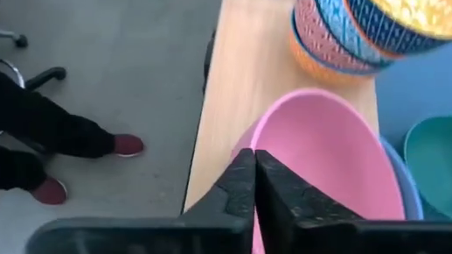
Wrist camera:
Q1. In the end effector's frame, what displacement reaches the blue-rimmed bowl at <406, 31> in millimetres? Digits only. Use signs: + is right and down and forward.
A1. 117, -39, 113

